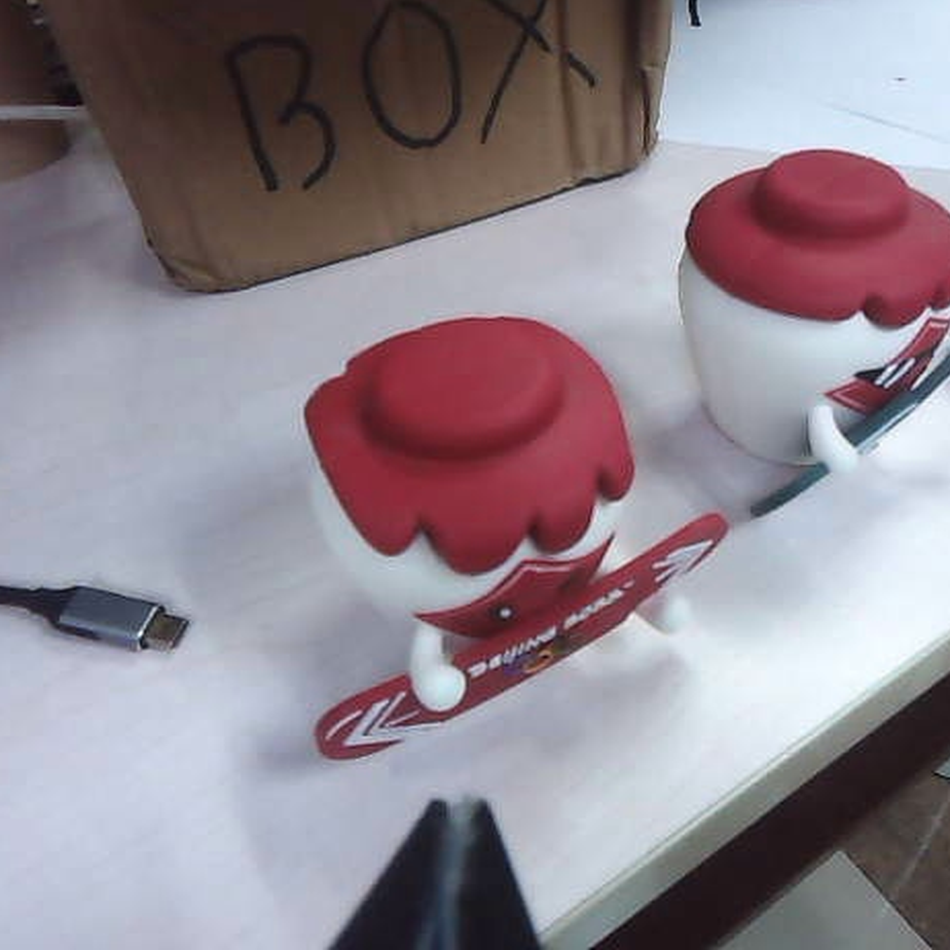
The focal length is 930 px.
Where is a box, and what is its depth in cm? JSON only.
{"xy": [301, 116], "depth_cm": 29.0}
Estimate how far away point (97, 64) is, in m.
0.261
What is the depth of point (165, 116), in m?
0.273
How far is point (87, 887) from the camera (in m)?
0.184
